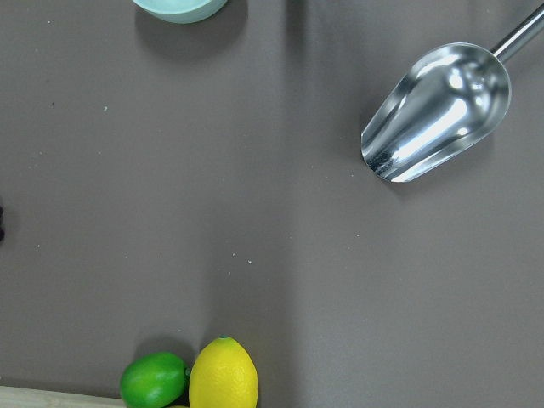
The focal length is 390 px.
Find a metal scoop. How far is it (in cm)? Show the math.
Location: (438, 115)
Edge pixels: (435, 49), (485, 136)
Size in pixels = √((485 - 435)² + (136 - 49)²) = 100 px
Physical size ≈ 9.7 cm
Distance from the camera = focal length × physical size / size in pixels = 390 × 9.7 / 100 = 37.8 cm
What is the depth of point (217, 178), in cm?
43.9
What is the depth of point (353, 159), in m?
0.423
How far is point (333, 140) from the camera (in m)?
0.427
